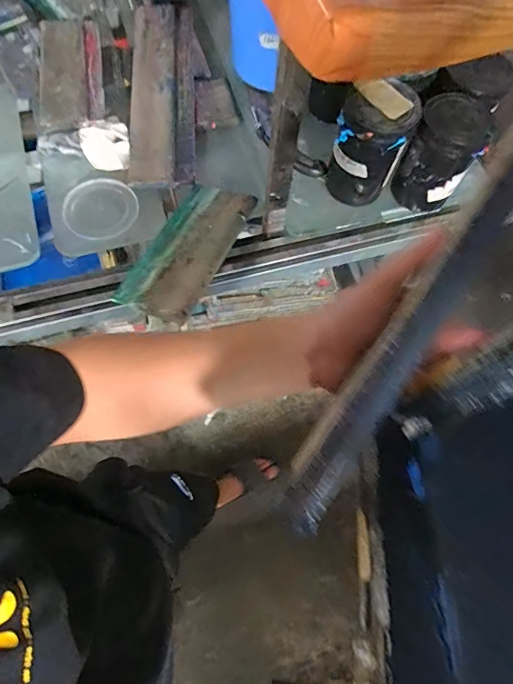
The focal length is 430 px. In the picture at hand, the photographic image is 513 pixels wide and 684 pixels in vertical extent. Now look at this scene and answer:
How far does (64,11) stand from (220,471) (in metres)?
1.329

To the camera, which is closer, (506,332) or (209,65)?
(506,332)

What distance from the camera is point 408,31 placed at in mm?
378

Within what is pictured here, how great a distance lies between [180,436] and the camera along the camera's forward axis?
1484 millimetres

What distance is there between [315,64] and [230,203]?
0.390 meters

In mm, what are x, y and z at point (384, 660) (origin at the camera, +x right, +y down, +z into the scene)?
(78, 195, 263)

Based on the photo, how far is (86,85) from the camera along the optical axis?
2.680 ft

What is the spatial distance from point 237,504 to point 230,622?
337 mm

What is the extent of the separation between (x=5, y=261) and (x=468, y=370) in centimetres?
70.5

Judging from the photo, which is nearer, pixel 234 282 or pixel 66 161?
pixel 234 282

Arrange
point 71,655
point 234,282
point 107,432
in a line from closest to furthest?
point 71,655 < point 107,432 < point 234,282

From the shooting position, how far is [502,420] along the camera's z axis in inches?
12.63

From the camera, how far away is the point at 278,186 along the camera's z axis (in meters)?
0.639

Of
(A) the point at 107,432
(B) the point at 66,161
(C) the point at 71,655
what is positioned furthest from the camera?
(B) the point at 66,161

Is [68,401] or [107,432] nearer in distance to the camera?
[68,401]

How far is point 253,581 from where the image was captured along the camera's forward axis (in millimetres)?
1342

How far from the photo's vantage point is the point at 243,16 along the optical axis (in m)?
0.800

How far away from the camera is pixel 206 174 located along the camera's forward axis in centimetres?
81.0

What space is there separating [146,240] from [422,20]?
53.8 cm

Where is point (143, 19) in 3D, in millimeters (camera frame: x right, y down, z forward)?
(-251, -712, 949)

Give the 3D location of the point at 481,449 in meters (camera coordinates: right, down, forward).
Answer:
(0.165, 0.079, 0.321)

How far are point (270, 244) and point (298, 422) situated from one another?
2.841 ft

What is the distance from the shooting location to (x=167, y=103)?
86.1 cm
